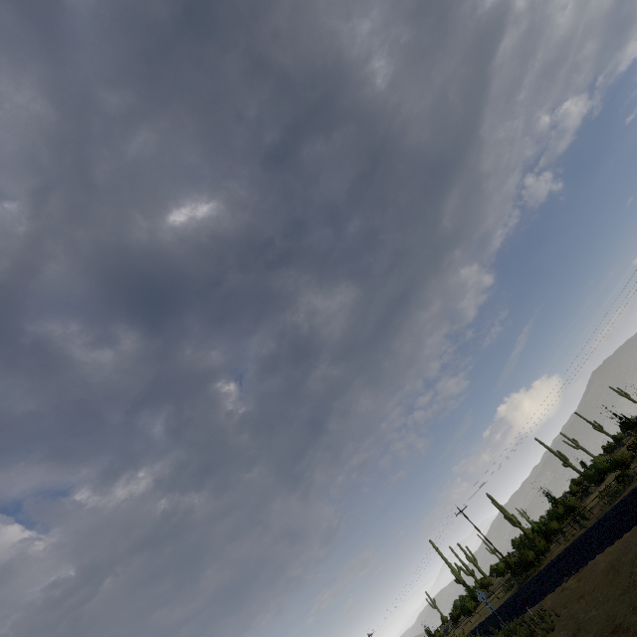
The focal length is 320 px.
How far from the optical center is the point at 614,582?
13.6 meters

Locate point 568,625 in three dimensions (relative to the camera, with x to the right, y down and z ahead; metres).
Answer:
(11.19, 13.73, 14.24)

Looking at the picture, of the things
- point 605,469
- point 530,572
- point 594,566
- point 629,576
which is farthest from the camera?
point 605,469

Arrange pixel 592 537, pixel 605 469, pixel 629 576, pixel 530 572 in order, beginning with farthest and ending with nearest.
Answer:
pixel 605 469
pixel 530 572
pixel 592 537
pixel 629 576

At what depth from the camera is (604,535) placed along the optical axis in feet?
63.7

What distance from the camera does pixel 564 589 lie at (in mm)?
18250

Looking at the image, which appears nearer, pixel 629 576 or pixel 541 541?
pixel 629 576

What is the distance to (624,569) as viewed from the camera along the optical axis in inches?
538

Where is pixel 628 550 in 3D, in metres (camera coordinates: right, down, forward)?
(14.39, 10.79, 14.78)

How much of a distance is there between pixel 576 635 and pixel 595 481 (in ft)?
113

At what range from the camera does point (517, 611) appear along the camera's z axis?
23.8 m

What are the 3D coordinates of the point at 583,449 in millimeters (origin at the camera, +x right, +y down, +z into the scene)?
(57828, 28534, 69438)

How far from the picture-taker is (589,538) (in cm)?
2206

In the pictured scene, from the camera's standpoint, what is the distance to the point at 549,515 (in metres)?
44.8

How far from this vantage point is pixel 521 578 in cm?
3472

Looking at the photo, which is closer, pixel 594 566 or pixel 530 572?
pixel 594 566

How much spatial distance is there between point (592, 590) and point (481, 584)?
182 ft

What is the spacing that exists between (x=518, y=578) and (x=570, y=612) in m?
28.1

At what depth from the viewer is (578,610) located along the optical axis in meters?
14.6

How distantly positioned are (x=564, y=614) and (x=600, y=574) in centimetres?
262

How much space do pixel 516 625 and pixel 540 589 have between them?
4257mm

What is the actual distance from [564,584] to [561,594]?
50.0 inches
